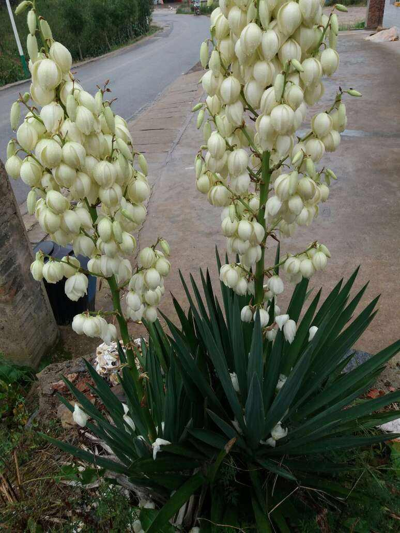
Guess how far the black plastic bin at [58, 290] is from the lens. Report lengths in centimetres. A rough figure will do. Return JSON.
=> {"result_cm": 245}
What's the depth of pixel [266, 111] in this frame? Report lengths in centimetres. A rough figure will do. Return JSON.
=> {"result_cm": 136}
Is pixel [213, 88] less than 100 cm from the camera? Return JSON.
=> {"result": false}
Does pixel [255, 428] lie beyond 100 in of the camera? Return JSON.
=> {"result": false}
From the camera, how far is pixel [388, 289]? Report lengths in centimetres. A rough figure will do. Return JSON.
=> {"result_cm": 246}
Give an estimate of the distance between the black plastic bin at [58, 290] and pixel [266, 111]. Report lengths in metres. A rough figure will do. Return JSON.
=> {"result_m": 1.35}
